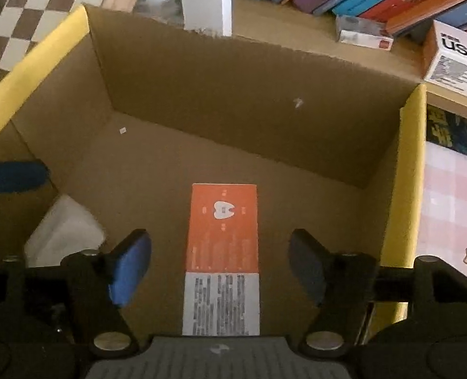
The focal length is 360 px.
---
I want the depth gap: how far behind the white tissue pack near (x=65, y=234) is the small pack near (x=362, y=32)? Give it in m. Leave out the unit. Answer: 0.091
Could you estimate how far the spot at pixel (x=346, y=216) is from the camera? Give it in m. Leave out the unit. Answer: 0.263
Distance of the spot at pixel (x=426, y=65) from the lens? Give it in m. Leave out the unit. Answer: 0.290
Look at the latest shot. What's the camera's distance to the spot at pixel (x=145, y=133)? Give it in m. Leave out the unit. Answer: 0.304
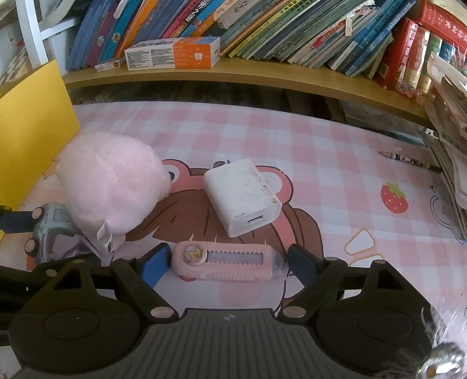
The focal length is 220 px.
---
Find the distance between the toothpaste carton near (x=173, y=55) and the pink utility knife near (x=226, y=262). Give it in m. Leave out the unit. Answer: 0.293
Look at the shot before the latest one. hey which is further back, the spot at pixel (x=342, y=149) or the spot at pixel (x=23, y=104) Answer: spot at pixel (x=342, y=149)
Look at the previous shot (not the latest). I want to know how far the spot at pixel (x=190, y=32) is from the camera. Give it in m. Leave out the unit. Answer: 0.209
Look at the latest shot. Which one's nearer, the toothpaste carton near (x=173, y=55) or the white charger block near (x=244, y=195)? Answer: white charger block
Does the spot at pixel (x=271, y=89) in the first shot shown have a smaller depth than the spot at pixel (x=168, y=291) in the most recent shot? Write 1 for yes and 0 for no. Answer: 0
